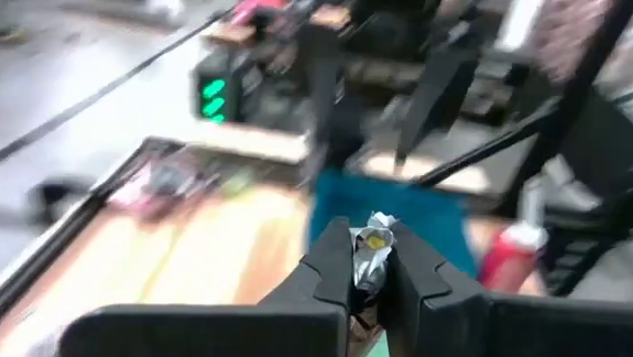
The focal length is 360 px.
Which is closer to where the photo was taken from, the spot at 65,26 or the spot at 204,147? Between the spot at 65,26 and the spot at 204,147, the one closer to the camera is the spot at 204,147.
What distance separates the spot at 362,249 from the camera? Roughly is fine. From where the picture was taken, the spot at 362,249 is about 0.1 m away.
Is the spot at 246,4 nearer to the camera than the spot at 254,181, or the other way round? In the depth comparison of the spot at 254,181 and the spot at 246,4, the closer one is the spot at 254,181.
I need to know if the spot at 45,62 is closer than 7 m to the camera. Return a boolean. True
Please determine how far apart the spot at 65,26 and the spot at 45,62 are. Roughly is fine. The straight-line distance between the spot at 65,26 and the spot at 45,62 is 1.1 m.
